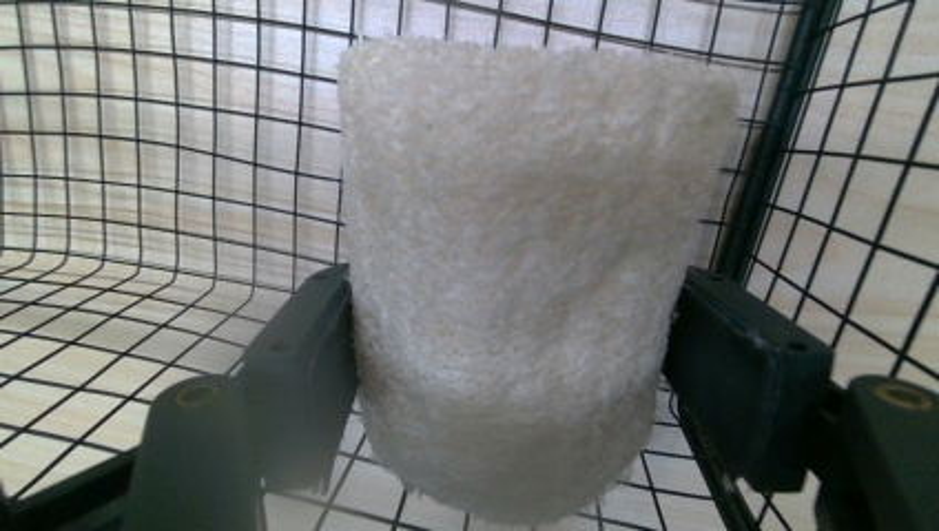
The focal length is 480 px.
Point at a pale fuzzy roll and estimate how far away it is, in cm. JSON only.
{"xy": [532, 155], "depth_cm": 5.2}
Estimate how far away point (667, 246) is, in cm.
6.3
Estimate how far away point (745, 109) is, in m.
0.117
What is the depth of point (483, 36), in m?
0.122
